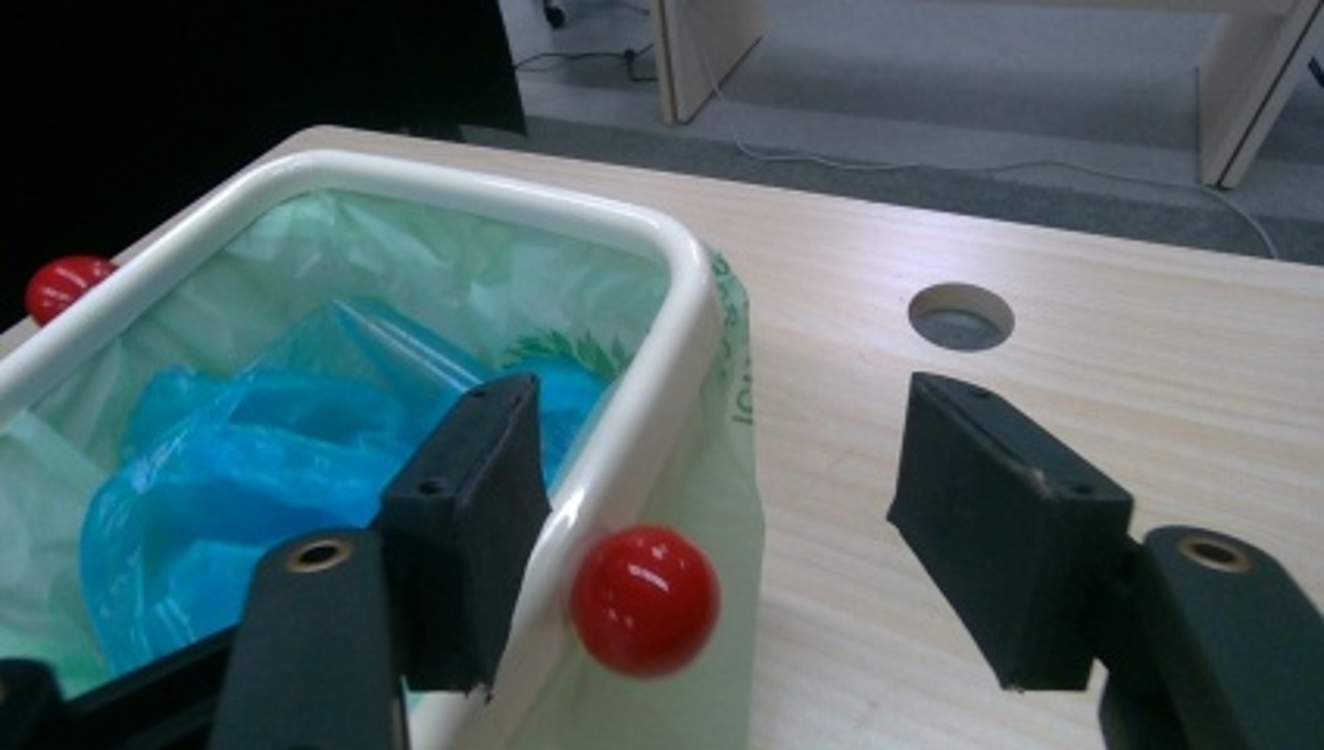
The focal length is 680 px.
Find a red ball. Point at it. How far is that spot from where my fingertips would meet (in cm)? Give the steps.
Where the fingertips would meet: pixel (714, 415), depth ≈ 11.2 cm
Red ball: pixel (644, 601), depth ≈ 10.9 cm
Ahead = object depth − fingertip depth = 10.9 − 11.2 = -0.3 cm
Right of the fingertips ≈ -1.1 cm
Down from the fingertips ≈ 3.0 cm
Total distance = √(ahead² + right² + down²) = √((-0.3)² + (-1.1)² + 3.0²) = 3.2 cm
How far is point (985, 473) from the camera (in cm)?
7.9
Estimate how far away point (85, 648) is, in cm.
16.6
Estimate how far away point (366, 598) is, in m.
0.058
